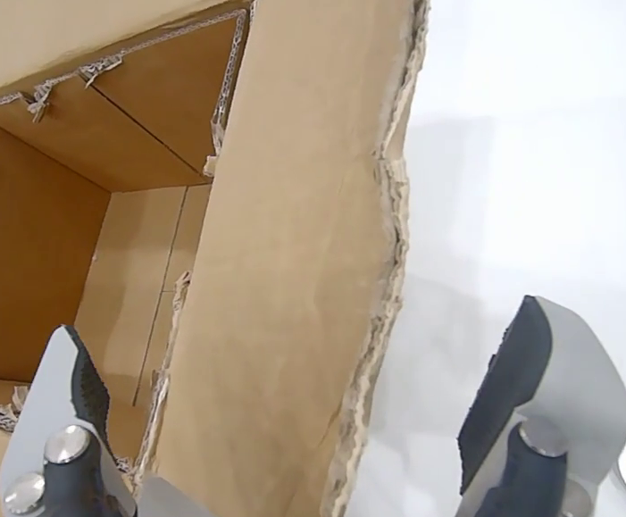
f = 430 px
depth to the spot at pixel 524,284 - 27 centimetres
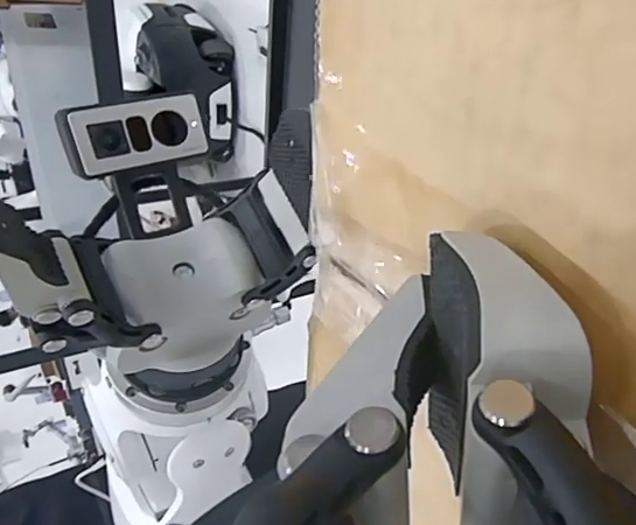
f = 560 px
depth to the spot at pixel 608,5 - 9 centimetres
